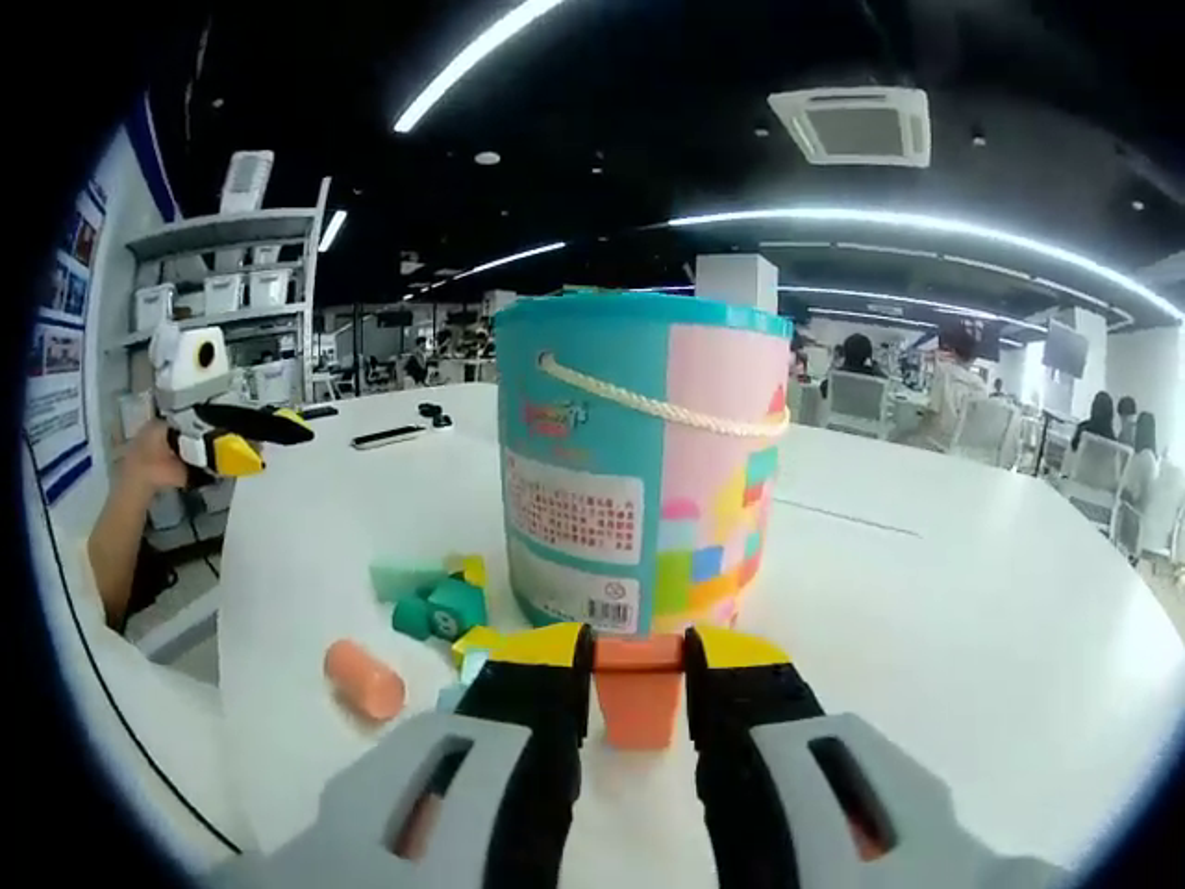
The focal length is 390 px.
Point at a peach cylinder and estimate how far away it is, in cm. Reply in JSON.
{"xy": [365, 676], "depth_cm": 13.7}
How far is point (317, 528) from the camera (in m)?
0.325
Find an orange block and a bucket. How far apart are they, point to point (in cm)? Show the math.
Orange block: at (639, 695), depth ≈ 10.5 cm
Bucket: at (639, 463), depth ≈ 18.4 cm
Gap across the image ≈ 7.1 cm
Depth gap = 18.4 - 10.5 = 7.9 cm
Straight-line distance = sqrt(gap across the image^2 + depth gap^2) = sqrt(7.1^2 + 7.9^2) = 10.6 cm
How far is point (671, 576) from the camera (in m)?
0.202
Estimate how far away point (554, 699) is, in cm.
6.7
